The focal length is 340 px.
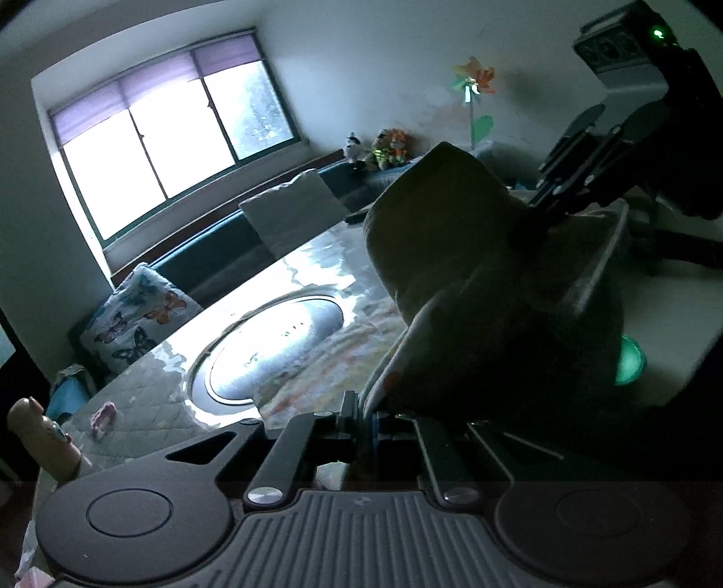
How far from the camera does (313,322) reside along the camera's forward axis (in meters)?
0.489

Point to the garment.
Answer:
[452,234]

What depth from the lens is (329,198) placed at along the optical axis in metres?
2.169

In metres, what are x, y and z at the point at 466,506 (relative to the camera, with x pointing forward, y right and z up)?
(0.056, 0.020, -0.037)

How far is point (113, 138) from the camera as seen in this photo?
1.899 m

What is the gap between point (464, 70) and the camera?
4.406ft

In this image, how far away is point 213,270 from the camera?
1.922 meters

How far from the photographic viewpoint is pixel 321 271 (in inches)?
25.53

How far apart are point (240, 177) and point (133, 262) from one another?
118.2 centimetres

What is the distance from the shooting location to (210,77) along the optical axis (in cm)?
223.7

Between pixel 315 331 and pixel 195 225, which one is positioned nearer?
pixel 315 331

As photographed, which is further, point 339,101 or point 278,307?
point 339,101

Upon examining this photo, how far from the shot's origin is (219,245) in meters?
1.929

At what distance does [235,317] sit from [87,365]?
1.524 meters

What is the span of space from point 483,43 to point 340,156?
1641 mm

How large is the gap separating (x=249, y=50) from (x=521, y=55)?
8.319ft

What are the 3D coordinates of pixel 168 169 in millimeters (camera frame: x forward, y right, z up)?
(2305, -1674, 1248)

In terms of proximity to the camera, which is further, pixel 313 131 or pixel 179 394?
pixel 313 131
